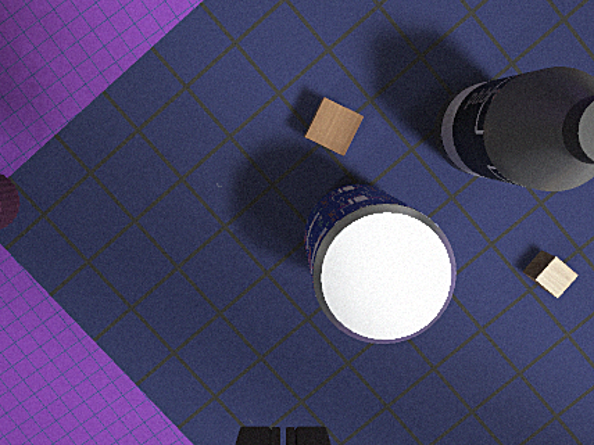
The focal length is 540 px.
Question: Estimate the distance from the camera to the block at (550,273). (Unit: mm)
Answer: 373 millimeters.

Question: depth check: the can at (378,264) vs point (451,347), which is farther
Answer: Point (451,347).

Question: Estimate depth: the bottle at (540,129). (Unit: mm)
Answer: 248 millimeters.

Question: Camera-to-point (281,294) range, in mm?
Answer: 391 millimeters.

